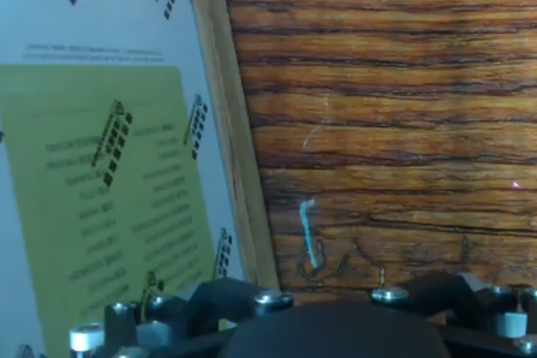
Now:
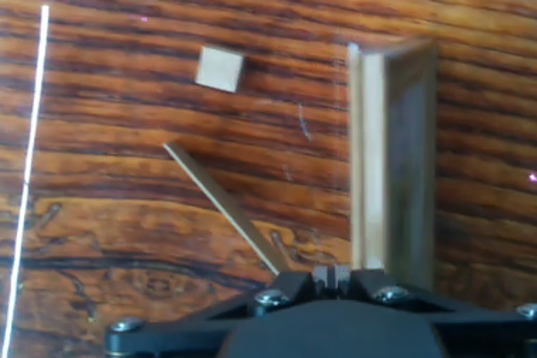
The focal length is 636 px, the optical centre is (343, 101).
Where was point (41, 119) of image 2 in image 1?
out of view
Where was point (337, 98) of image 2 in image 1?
hidden
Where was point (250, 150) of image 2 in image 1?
hidden
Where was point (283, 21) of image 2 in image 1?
out of view
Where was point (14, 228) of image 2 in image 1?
out of view
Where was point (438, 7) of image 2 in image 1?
out of view
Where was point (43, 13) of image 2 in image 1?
out of view
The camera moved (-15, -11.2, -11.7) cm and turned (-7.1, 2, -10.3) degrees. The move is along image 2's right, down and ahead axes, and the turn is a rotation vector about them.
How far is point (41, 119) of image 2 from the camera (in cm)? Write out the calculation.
Match in image 1: out of view, so can't triangulate
Depth by eye ≈ 52.4 cm
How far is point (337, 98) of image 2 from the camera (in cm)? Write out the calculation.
Match in image 1: hidden, so can't triangulate
Depth by eye ≈ 53.0 cm
